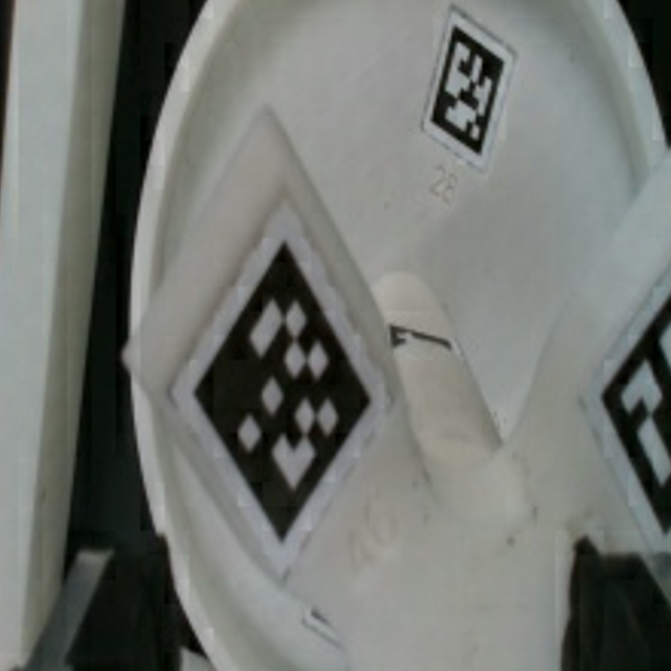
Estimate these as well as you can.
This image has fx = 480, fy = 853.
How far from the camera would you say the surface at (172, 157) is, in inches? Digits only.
6.6
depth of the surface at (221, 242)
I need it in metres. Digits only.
0.070
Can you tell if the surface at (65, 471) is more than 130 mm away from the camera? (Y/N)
Y
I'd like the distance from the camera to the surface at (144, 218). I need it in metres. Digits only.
0.169
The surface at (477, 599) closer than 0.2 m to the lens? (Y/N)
Y
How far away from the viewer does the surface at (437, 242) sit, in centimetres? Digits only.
18.4
